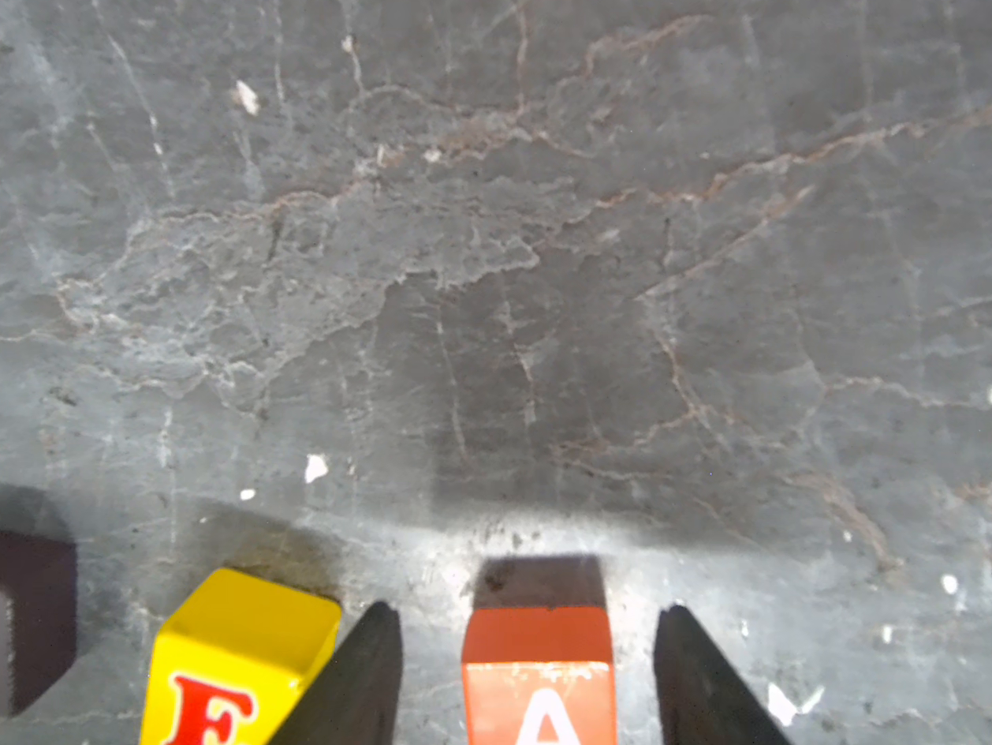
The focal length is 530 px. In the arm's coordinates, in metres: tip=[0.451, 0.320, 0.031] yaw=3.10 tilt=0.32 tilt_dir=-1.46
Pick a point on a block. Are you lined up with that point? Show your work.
Block: pixel (538, 704)
Where the gripper would land: (542, 572)
Offset right in the image ≈ 0.001 m
Offset up in the image ≈ -0.013 m
Image right, in the arm's axes = (cos(yaw), sin(yaw)) = (cos(3.10), sin(3.10)) = (-0.999, 0.042)
Image up, in the arm's axes = (-sin(yaw), cos(yaw)) = (-0.042, -0.999)
Move = offset right · image right + offset up · image up = 0.001 · (-0.999, 0.042) + (-0.013) · (-0.042, -0.999) = (0.000, 0.013) m
Goal = tip + move = (0.451, 0.320) + (0.000, 0.013) = (0.451, 0.333) m
Length of the move = √(0.000² + 0.013²) = 0.013 m
Lined up (within 0.02 m)? 0.013 < 0.02, so yes
